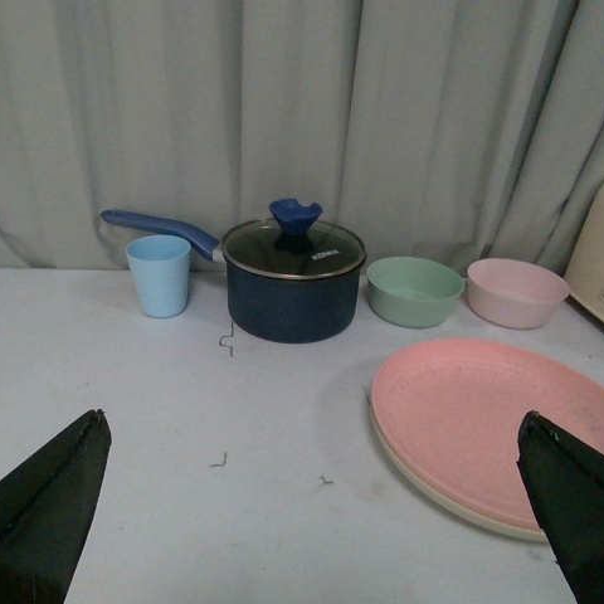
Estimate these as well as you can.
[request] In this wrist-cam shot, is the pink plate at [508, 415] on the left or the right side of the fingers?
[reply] Right
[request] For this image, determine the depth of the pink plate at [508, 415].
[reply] 468 millimeters
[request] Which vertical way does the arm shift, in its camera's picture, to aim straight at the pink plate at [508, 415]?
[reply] Down
